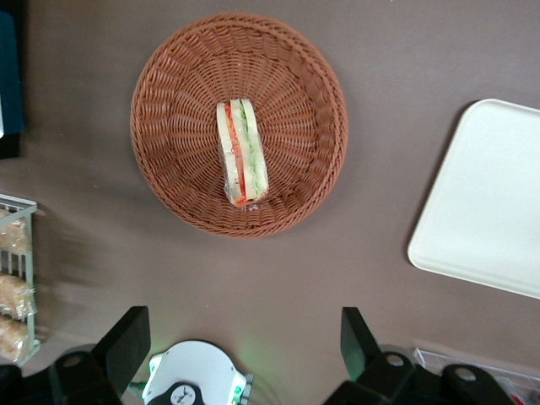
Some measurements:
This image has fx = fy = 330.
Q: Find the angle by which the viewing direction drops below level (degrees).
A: 72
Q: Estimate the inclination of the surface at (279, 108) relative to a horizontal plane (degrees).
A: 4
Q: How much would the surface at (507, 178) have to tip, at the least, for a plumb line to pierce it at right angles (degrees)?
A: 0
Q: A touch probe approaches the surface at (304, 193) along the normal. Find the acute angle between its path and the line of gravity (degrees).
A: 62
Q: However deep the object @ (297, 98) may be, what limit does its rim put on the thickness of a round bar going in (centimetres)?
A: 27.5
